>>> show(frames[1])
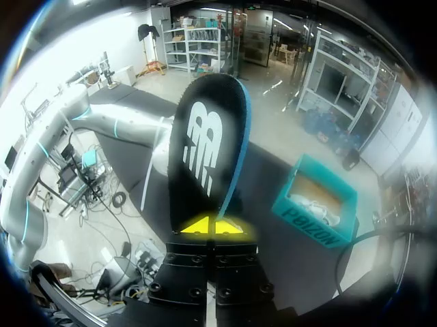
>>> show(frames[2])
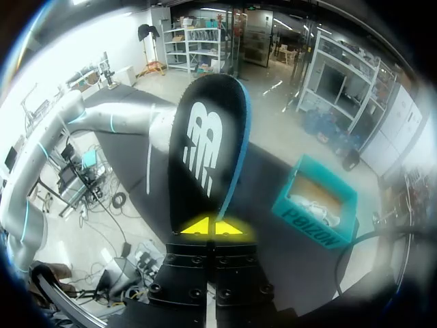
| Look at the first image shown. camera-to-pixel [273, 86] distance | 3.09 m |
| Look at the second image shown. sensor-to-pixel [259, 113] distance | 2.36 m |
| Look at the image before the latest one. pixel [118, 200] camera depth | 1.39 m |
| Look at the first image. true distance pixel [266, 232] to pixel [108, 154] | 1.05 m |
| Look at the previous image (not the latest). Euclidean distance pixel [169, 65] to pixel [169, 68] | 0.18 m |
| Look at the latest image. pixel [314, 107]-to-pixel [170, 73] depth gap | 1.76 m |
